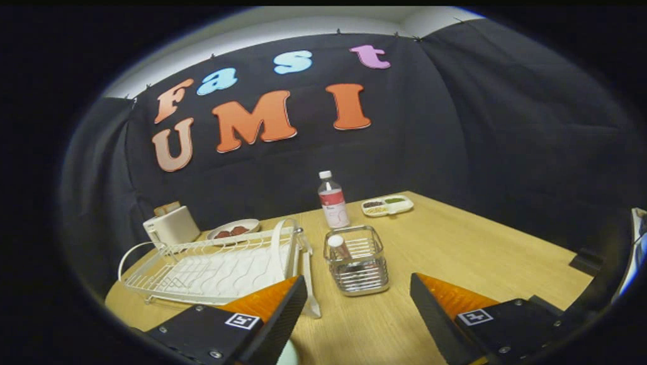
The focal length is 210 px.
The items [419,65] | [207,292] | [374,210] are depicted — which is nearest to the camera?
[207,292]

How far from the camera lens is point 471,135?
74.7 cm

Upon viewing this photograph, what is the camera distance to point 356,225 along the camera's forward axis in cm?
53.5

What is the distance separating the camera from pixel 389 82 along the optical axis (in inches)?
31.57

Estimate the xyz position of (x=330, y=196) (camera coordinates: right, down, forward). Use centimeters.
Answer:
(1.6, 3.8, 51.2)

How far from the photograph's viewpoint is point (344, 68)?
0.786 m

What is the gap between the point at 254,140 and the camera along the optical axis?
802mm

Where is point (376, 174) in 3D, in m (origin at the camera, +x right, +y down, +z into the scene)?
(0.219, -0.040, 0.837)

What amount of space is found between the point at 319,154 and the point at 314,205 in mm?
240

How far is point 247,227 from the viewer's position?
68.0 cm

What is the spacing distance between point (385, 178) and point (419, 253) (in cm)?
55.3

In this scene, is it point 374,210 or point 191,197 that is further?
point 191,197

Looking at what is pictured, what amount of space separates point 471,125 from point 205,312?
105.7cm

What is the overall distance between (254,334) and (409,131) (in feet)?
3.009

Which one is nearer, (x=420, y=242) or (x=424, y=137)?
(x=420, y=242)

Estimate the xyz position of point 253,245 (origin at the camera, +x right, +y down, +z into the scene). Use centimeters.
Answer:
(-19.4, 18.7, 50.6)

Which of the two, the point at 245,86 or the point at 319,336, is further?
the point at 245,86

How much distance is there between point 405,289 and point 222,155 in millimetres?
844

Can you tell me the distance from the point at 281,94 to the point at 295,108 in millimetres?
104

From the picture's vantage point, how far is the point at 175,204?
25.21 inches

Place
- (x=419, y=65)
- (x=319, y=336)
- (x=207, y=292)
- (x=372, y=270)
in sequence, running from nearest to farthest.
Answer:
(x=319, y=336) < (x=372, y=270) < (x=207, y=292) < (x=419, y=65)

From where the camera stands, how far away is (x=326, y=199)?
0.517 meters

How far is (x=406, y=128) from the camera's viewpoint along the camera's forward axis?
823 mm
